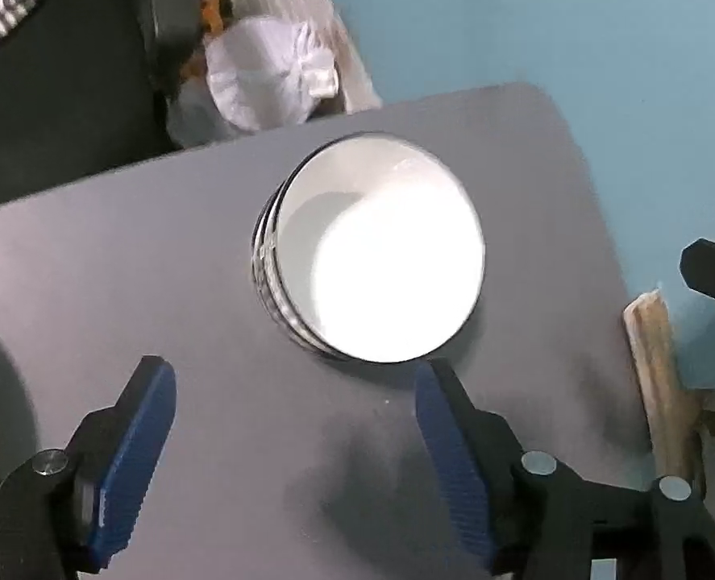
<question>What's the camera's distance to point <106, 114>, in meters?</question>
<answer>Approx. 0.485m.</answer>
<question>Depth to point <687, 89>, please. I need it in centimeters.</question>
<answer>Approx. 30.5cm.</answer>
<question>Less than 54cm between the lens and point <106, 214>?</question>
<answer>Yes.</answer>
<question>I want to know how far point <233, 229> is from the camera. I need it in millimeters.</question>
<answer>Approx. 302mm.</answer>
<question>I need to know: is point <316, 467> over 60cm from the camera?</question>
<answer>No.</answer>
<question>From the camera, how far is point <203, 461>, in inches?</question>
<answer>Approx. 10.9in.</answer>
